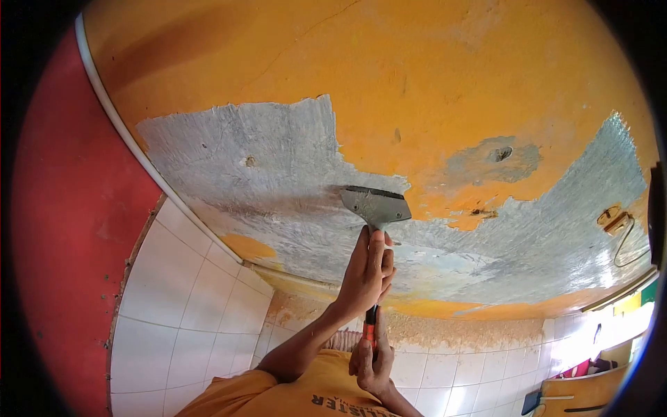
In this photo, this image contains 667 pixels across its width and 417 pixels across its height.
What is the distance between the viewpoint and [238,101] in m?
0.210

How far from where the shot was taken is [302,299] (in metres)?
1.524

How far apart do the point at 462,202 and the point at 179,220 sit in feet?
2.339

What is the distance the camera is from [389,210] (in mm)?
293

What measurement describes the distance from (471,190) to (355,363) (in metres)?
0.330

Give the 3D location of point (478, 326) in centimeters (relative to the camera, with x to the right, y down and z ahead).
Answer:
(118.0, 92.7, 134.2)

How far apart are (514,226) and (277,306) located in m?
1.596

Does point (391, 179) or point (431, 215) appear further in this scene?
point (431, 215)

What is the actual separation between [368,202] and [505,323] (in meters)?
2.080

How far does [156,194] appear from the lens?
1.400 feet

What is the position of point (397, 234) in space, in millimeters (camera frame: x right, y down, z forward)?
(113, 34, 399)

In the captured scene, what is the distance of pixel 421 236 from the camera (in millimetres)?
387

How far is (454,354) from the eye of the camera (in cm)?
125.3

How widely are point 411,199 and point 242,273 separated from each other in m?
1.007

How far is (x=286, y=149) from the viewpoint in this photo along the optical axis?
27.3cm

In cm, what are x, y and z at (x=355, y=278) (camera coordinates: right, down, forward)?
(2.3, 8.4, 28.3)

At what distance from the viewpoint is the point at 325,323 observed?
0.954 ft

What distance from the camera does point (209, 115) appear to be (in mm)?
233

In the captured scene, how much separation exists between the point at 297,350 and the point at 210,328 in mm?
747
